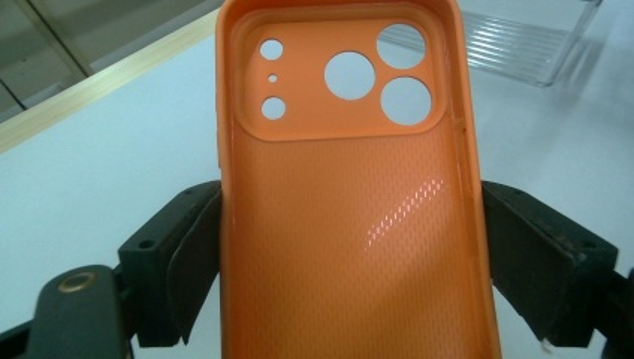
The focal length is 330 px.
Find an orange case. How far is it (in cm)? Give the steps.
Pixel: (355, 261)
Edge pixels: (223, 182), (477, 177)
Size in pixels = √((477 − 223)² + (182 − 177)²) = 254 px
Actual size ≈ 6.7 cm
Distance = focal length × actual size ÷ size in pixels = 330 × 6.7 ÷ 254 = 8.7 cm
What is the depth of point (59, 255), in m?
0.22
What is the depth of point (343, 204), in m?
0.09
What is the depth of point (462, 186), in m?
0.09
